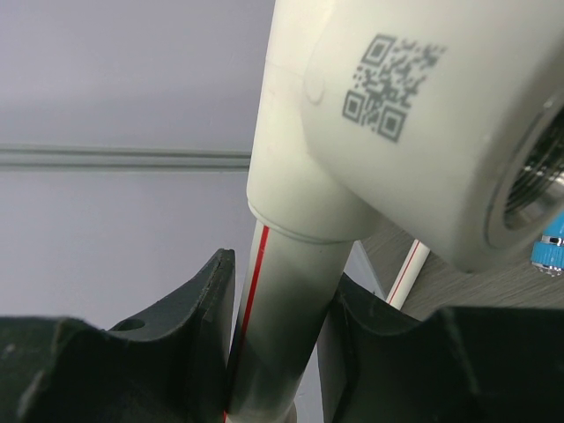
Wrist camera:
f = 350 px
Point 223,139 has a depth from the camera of 64.6cm.
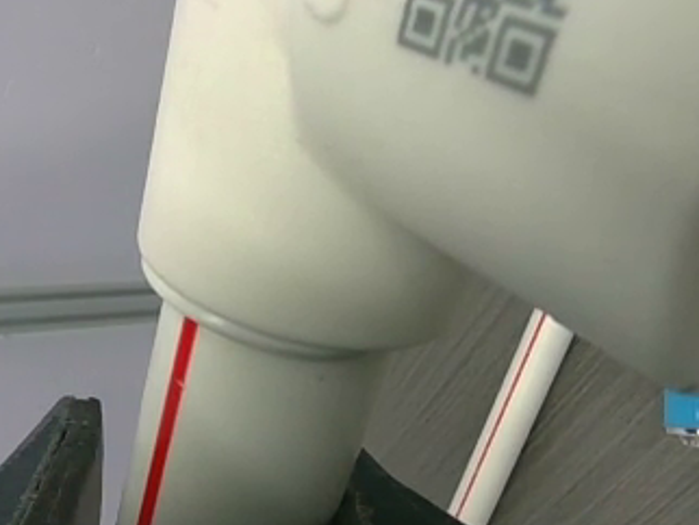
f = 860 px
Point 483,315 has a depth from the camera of 56.2cm.
